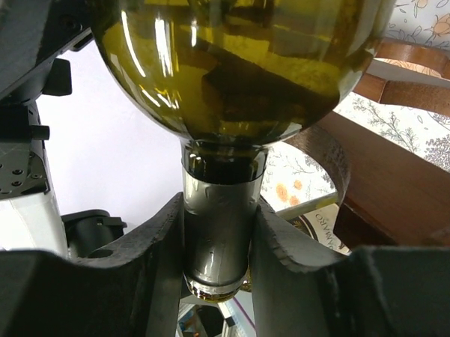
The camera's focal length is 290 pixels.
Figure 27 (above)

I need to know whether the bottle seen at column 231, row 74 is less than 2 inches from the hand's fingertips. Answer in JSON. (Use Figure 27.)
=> {"value": false}
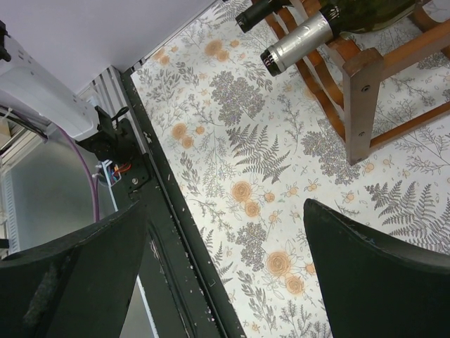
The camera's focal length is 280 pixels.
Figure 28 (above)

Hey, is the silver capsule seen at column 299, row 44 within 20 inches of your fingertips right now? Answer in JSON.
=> {"value": true}
